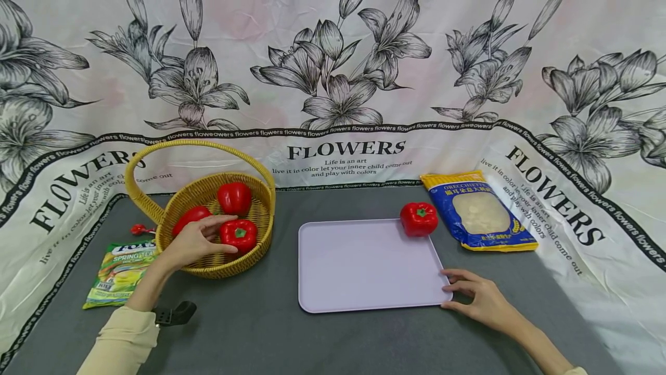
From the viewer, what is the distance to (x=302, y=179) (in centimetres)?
68.8

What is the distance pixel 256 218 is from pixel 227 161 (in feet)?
0.546

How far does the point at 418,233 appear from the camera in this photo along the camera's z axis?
1.830ft

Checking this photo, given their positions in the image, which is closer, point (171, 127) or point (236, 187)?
point (171, 127)

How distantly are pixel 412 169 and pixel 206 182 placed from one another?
1.797 ft

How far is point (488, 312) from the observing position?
424mm

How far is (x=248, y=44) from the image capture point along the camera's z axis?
1.439 ft

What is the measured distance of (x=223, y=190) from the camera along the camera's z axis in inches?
23.00

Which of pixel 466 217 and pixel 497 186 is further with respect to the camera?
pixel 497 186

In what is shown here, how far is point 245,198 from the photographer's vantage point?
60.6 cm

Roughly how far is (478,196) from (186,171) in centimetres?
74.7

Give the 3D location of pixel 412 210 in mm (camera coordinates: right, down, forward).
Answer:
(185, 55, 552)

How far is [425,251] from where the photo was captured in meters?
0.571

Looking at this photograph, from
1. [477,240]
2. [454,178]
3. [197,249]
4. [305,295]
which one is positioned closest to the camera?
[197,249]

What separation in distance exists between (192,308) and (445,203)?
23.40 inches

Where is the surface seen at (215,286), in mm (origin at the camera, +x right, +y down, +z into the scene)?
(-228, 222, 512)

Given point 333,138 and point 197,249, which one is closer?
point 197,249

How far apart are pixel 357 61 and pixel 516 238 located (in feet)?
1.806

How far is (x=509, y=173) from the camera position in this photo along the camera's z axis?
0.687 m

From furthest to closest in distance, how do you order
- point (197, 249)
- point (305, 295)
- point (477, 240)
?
point (477, 240) > point (305, 295) > point (197, 249)

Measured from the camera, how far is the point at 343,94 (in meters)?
0.518

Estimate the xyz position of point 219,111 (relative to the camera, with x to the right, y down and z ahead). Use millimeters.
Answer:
(-225, -176, 523)

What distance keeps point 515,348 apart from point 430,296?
161 mm
